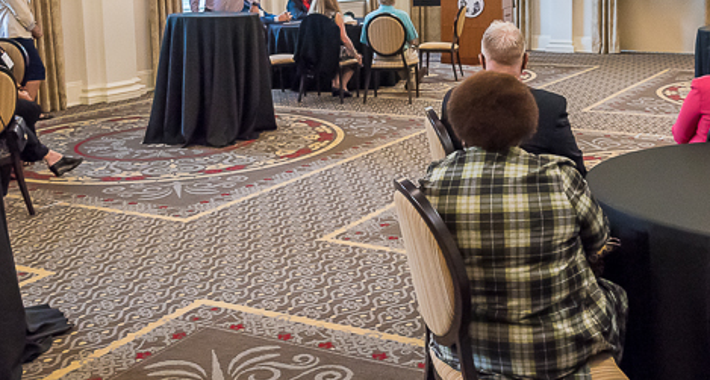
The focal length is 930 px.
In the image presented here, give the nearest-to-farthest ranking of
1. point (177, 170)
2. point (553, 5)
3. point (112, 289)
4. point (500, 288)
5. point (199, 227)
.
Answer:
point (500, 288), point (112, 289), point (199, 227), point (177, 170), point (553, 5)

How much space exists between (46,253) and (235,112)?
2.67 metres

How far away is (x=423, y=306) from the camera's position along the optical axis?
2.16 m

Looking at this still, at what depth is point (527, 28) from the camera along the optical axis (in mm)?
13199

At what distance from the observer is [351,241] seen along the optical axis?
4669 mm

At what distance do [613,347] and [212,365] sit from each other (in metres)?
1.57

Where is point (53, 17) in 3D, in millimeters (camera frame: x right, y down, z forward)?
(-2709, -1571, 8717)

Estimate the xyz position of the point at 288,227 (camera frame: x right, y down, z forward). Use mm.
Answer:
(-340, 194, 4950)

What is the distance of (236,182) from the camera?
596 cm

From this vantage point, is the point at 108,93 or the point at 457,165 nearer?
the point at 457,165

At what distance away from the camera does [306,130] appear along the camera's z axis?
7.62 meters

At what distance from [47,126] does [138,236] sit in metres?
3.54

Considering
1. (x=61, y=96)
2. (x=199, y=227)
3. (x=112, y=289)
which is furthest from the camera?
(x=61, y=96)

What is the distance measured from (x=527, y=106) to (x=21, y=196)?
13.8 ft

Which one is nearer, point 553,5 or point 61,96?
point 61,96

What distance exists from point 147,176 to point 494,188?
4.43 m

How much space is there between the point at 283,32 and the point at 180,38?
7.95 ft

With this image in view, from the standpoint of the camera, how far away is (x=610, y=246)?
2.37 metres

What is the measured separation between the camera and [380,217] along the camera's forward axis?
507 cm

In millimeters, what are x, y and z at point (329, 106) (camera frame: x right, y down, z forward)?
(-236, -787, 8843)

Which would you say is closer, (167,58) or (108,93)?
(167,58)

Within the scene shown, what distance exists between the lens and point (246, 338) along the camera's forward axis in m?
3.52

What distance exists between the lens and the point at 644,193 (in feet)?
8.24
